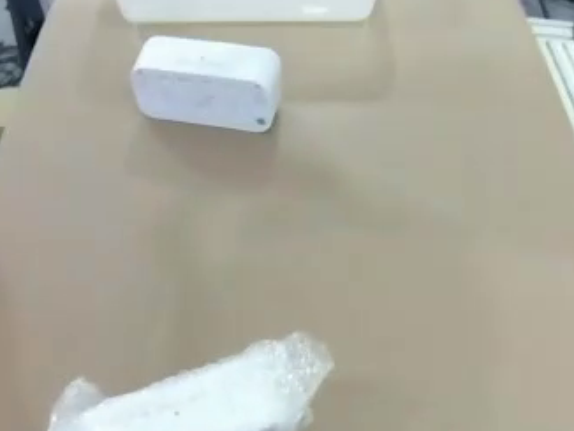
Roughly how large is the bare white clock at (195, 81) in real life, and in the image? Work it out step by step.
Actual size: about 14.0 cm
Edges: (131, 73), (279, 92)
Size in the image = sqrt((279 - 131)^2 + (92 - 73)^2) = 149 px
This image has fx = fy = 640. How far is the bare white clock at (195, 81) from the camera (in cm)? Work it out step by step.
Distance = focal length * actual size / size in the image = 640 * 14.0 / 149 = 60.1 cm
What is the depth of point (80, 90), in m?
0.651
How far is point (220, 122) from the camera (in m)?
0.602
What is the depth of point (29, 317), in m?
0.516
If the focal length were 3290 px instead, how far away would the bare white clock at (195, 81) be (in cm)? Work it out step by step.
Distance = focal length * actual size / size in the image = 3290 * 14.0 / 149 = 309.1 cm
